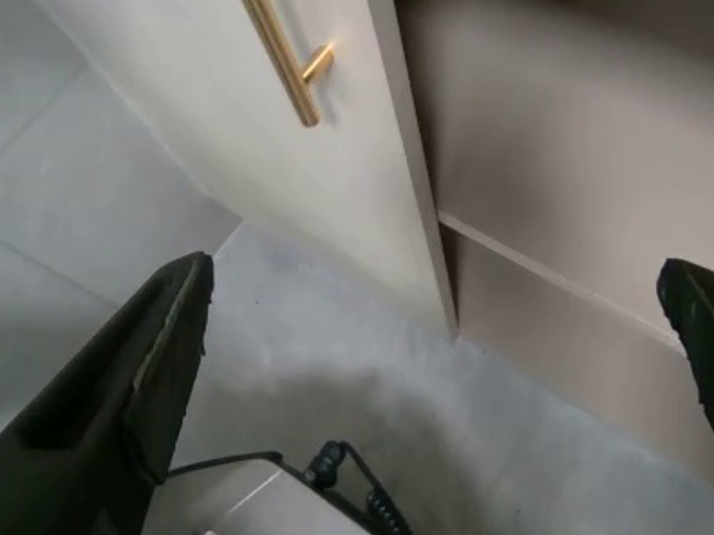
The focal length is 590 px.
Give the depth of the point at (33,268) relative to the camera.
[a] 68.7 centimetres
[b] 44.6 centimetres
[a]
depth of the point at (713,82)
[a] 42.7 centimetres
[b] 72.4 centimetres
[a]
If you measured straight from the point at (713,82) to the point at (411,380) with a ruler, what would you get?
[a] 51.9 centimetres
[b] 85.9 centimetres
[a]
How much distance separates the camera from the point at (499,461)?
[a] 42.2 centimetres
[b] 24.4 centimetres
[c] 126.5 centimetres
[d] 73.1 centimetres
[d]
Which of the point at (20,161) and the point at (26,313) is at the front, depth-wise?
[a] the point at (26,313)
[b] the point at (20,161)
[b]
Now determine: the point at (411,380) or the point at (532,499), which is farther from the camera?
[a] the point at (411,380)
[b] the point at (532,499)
[a]
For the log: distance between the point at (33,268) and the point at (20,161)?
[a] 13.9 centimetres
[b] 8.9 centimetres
[a]
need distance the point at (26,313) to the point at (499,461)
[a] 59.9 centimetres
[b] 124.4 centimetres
[a]
